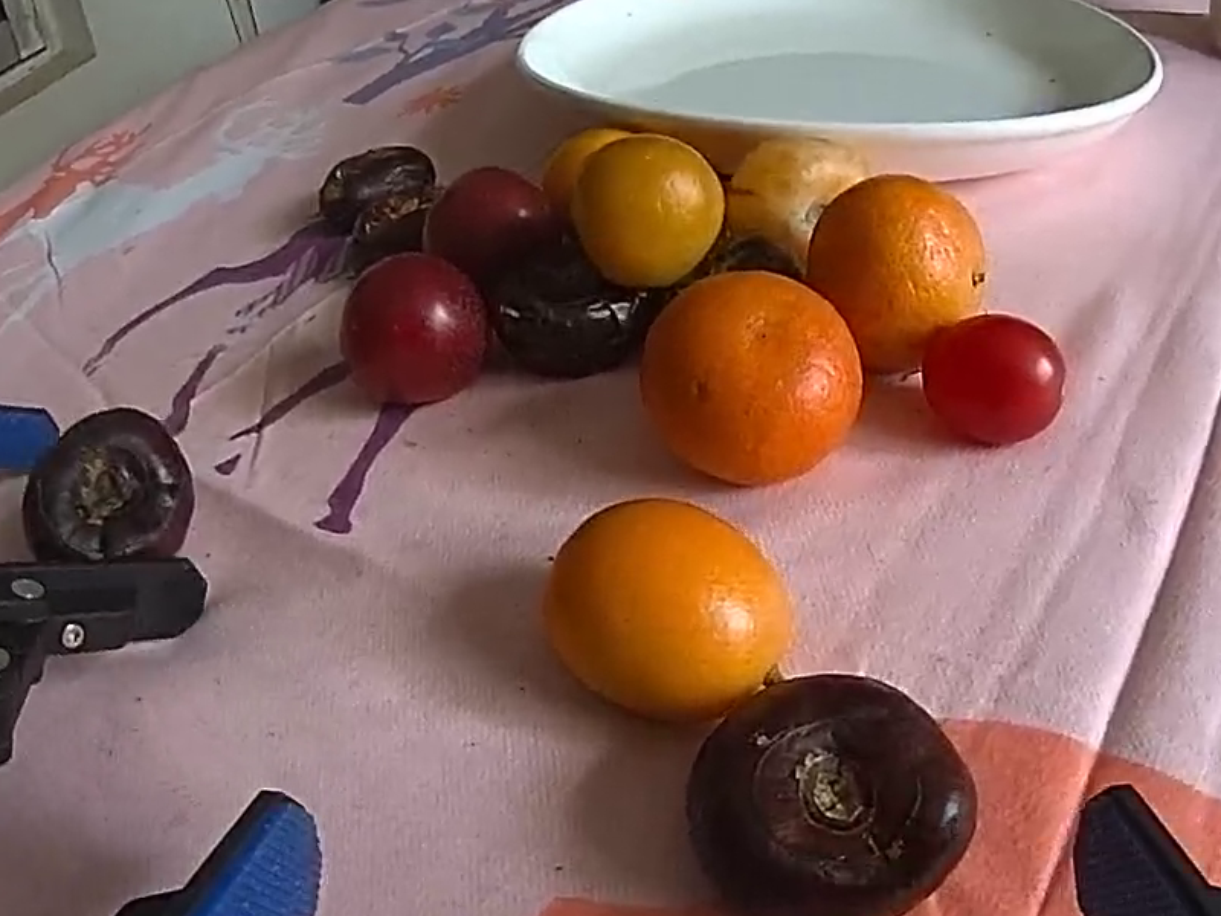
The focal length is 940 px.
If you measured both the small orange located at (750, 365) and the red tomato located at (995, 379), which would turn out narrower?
red tomato
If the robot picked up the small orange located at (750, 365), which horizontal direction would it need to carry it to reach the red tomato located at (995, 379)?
right
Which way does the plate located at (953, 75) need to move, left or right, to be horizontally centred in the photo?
left
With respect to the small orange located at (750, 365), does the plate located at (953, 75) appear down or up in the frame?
up
